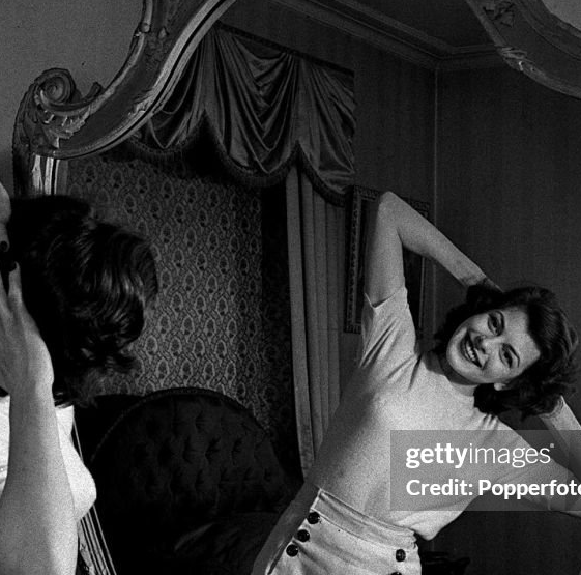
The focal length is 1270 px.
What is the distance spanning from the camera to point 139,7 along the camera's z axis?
2155mm

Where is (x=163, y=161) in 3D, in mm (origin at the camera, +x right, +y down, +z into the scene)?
(-201, -200, 2003)

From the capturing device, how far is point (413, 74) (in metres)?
1.75

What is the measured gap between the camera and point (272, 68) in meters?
1.89

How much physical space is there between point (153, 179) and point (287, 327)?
36 cm

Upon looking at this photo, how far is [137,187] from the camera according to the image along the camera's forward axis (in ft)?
6.67

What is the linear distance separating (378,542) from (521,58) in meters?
0.67

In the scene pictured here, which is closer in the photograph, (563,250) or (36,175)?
(563,250)

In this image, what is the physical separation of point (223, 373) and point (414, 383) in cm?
33

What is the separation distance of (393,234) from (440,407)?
9.9 inches

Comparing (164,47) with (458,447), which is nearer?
(458,447)

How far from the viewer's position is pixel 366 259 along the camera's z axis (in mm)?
1782

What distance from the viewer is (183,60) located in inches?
78.5

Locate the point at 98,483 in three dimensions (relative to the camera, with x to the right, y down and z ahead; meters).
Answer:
(-0.31, 0.32, 2.05)

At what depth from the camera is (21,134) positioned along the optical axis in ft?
7.09

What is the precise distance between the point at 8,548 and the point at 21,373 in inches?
9.0

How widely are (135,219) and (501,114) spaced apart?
0.64 metres

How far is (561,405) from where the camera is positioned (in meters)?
1.62

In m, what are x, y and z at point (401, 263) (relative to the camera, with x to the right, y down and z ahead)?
(0.15, -0.03, 1.75)

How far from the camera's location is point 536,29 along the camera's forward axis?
1.68 meters

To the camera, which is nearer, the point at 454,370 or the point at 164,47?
the point at 454,370
